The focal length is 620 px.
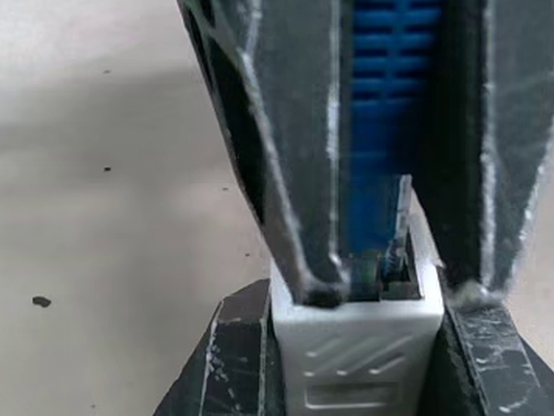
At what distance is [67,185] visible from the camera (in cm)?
13.2

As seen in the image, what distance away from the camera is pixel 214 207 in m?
0.124

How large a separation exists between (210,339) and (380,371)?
23 millimetres

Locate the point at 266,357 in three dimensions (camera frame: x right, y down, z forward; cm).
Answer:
(-0.1, 1.7, 7.0)

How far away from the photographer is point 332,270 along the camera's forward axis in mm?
55

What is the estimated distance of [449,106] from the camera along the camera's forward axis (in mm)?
59

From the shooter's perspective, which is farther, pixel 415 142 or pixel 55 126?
pixel 55 126

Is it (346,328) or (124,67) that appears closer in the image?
(346,328)

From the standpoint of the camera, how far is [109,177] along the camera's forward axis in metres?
0.133

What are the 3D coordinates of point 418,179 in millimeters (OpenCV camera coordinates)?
(15, -3, 65)

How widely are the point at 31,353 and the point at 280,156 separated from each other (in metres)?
0.069

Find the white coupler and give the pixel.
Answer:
(353, 367)

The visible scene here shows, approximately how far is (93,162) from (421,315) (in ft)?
0.291

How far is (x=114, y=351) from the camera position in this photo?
0.100 meters

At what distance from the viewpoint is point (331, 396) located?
0.263ft

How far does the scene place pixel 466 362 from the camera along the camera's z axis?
0.067m

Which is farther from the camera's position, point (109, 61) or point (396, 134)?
point (109, 61)
